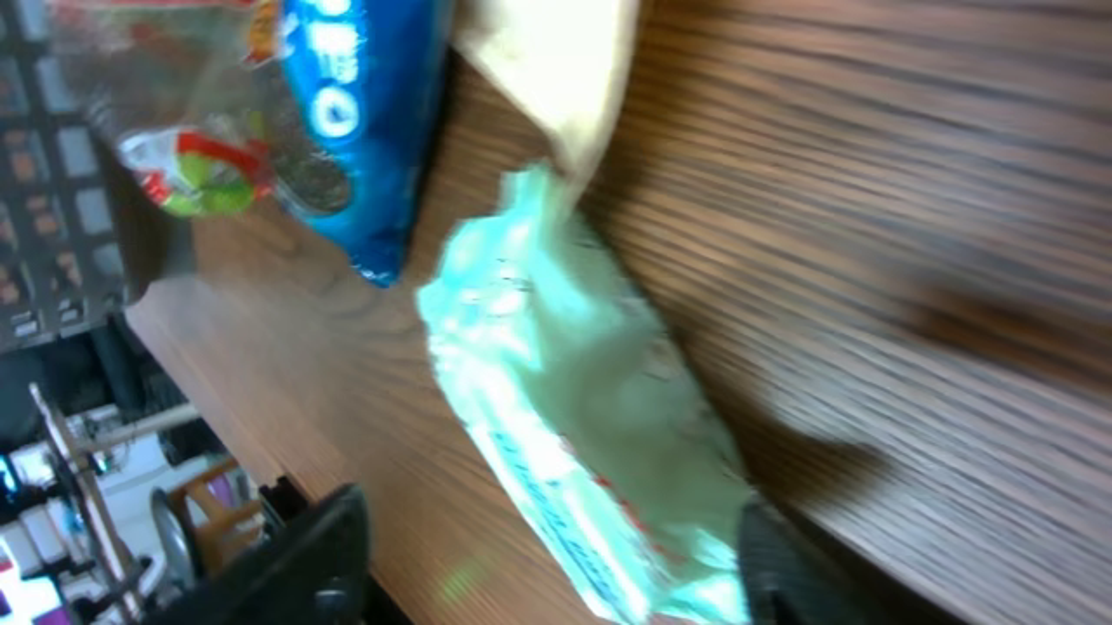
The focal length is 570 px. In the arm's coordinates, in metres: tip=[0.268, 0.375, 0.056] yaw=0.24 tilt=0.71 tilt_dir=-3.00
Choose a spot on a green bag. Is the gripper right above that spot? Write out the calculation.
Green bag: at (593, 424)
Where the gripper would land: (694, 400)
Error right in the picture ≈ -0.013 m
Error up in the picture ≈ -0.001 m
Picture right, in the arm's axes = (cos(yaw), sin(yaw)) = (cos(0.24), sin(0.24)) = (0.971, 0.238)
Picture up, in the arm's axes = (-sin(yaw), cos(yaw)) = (-0.238, 0.971)
Move = error right * picture right + error up * picture up = -0.013 * (0.971, 0.238) + (-0.001) * (-0.238, 0.971) = (-0.012, -0.004) m
Goal = tip + move = (0.268, 0.375) + (-0.012, -0.004) = (0.256, 0.371) m
Length of the move = sqrt((-0.012)^2 + (-0.004)^2) = 0.013 m
Lined up (within 0.02 m)? 0.013 < 0.02, so yes
